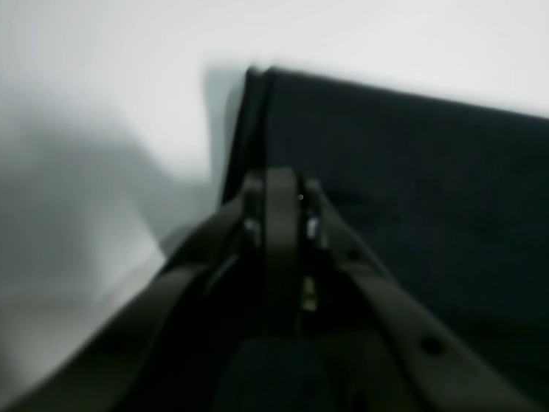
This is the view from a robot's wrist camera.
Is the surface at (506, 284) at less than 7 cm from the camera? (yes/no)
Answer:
No
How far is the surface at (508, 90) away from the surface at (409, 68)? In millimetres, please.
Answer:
48 mm
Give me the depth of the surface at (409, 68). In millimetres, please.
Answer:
188 mm
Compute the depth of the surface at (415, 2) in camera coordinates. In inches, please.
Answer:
7.5 in
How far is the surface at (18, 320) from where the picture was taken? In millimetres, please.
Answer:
176 mm
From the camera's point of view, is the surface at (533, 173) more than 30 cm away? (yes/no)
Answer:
No
